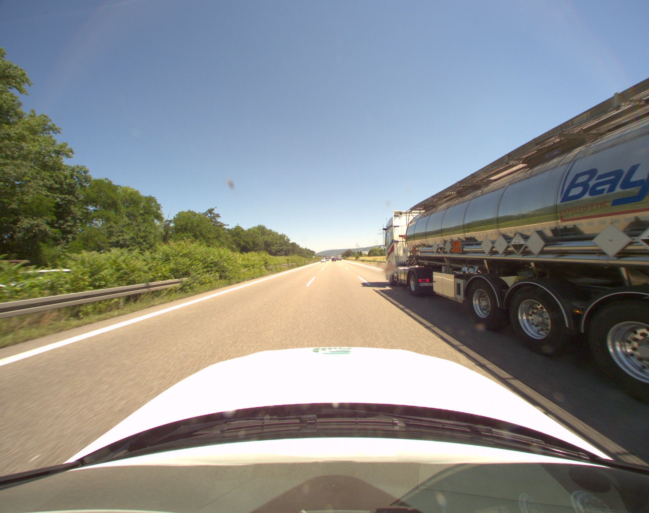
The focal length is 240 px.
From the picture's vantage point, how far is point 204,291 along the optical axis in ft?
37.6

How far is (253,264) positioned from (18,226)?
25311mm

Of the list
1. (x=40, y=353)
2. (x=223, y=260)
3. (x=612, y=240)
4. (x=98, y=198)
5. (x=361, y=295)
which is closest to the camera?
(x=612, y=240)

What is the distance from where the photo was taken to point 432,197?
8277 mm

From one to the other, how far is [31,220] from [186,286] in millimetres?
26248

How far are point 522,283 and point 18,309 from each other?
974 cm

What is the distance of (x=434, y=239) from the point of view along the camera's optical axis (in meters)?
7.80

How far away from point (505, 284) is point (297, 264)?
3993 cm

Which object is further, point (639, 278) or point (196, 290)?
point (196, 290)

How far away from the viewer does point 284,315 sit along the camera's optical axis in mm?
6584

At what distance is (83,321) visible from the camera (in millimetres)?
5941

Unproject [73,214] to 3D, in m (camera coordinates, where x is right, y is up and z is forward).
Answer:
(-32.20, 5.11, 30.65)

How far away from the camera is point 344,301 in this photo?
8641mm

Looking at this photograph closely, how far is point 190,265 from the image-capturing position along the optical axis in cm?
1105

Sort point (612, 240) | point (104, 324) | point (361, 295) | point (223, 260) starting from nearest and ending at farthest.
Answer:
point (612, 240), point (104, 324), point (361, 295), point (223, 260)

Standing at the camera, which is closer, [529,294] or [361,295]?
[529,294]

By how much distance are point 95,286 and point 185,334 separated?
14.8 ft

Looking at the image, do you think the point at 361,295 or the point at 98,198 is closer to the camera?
the point at 361,295

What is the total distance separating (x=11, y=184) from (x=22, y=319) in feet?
95.2

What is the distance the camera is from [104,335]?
5000mm

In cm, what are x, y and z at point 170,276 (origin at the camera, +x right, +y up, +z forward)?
(-657, -86, 1005)

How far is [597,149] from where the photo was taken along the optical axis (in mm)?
3603

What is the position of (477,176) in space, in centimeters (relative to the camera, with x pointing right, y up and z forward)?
(350, 184, 574)
